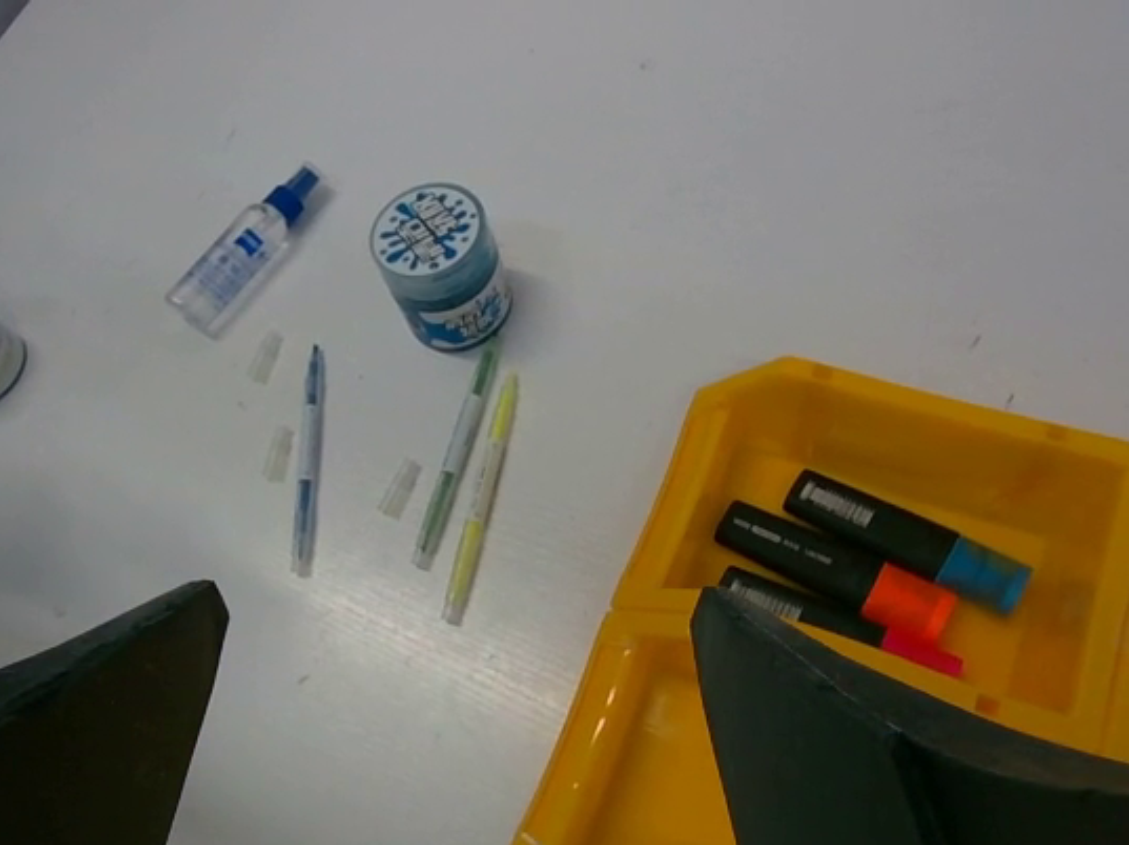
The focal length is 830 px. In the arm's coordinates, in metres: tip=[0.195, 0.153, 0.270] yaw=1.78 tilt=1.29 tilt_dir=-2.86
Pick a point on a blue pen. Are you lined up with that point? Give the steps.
Blue pen: at (314, 387)
Spot straight below the gripper: (603, 748)
Error right in the picture: about -0.165 m
Error up in the picture: about 0.214 m
Picture right, in the arm's axes = (cos(yaw), sin(yaw)) = (cos(1.78), sin(1.78)) = (-0.208, 0.978)
Picture up, in the arm's axes = (-sin(yaw), cos(yaw)) = (-0.978, -0.208)
Move = error right * picture right + error up * picture up = -0.165 * (-0.208, 0.978) + 0.214 * (-0.978, -0.208) = (-0.175, -0.206) m
New position = tip + move = (0.195, 0.153) + (-0.175, -0.206) = (0.020, -0.053) m
Length of the move = sqrt((-0.175)^2 + (-0.206)^2) = 0.270 m
Lined up (within 0.02 m)? 0.270 >= 0.02, so no
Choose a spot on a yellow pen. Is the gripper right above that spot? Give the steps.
Yellow pen: at (501, 425)
Spot straight below the gripper: (603, 748)
Error right in the picture: about -0.052 m
Error up in the picture: about 0.176 m
Picture right, in the arm's axes = (cos(yaw), sin(yaw)) = (cos(1.78), sin(1.78)) = (-0.208, 0.978)
Picture up, in the arm's axes = (-sin(yaw), cos(yaw)) = (-0.978, -0.208)
Move = error right * picture right + error up * picture up = -0.052 * (-0.208, 0.978) + 0.176 * (-0.978, -0.208) = (-0.161, -0.087) m
New position = tip + move = (0.195, 0.153) + (-0.161, -0.087) = (0.034, 0.066) m
Length of the move = sqrt((-0.161)^2 + (-0.087)^2) = 0.183 m
Lined up (within 0.02 m)? 0.183 >= 0.02, so no
